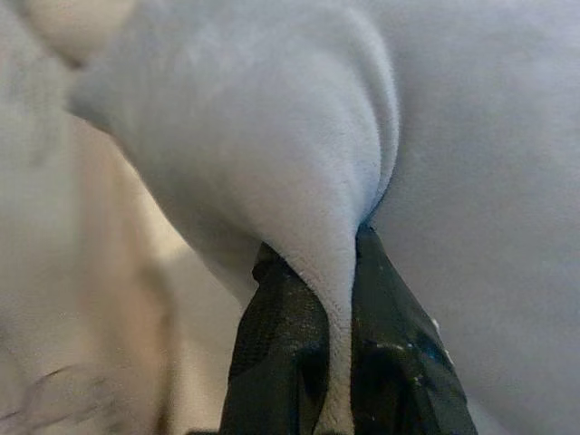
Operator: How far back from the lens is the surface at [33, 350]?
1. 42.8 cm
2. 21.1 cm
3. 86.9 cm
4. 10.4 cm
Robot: 2
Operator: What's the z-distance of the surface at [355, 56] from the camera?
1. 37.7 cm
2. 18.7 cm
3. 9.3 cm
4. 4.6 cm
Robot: 3
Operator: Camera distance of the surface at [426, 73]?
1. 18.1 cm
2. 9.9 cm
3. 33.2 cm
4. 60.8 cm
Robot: 2
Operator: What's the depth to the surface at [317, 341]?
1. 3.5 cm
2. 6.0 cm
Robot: 2
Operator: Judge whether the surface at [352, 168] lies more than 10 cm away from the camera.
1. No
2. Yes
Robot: 1
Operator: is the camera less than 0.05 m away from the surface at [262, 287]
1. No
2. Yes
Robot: 1
